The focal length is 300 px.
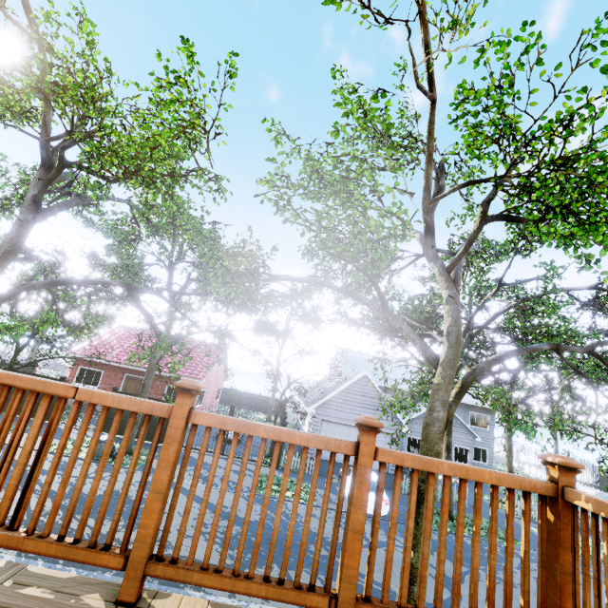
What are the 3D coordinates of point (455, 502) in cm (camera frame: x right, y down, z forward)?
(907, 1186, 1820)

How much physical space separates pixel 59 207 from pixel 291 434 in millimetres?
11268

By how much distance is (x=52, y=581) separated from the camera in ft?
5.15

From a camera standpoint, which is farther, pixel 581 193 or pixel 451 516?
pixel 451 516

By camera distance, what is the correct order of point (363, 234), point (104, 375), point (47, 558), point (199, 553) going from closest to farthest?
point (363, 234)
point (47, 558)
point (199, 553)
point (104, 375)

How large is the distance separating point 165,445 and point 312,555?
1102cm

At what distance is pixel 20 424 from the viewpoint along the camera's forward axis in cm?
171

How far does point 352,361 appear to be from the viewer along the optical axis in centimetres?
3203

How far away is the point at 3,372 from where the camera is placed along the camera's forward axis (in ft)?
5.72

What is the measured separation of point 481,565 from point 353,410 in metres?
10.2

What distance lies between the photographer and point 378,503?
5.66 feet

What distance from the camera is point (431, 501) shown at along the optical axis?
174 centimetres

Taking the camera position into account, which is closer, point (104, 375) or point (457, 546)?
point (457, 546)

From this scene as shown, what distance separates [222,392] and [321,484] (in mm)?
26752

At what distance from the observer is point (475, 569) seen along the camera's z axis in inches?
66.0

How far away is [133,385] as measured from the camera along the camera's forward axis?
23859 mm

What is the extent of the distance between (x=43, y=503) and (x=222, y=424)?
1.01 metres

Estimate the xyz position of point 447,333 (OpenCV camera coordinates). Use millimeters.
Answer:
(3379, 703, 7137)

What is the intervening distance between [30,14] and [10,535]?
11.0 meters

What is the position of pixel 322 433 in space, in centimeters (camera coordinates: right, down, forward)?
(125, 873, 2047)

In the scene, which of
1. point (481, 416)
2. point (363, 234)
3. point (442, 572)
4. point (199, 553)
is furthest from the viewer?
point (481, 416)

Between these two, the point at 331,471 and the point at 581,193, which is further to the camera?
the point at 581,193

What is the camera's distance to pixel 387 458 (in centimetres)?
176
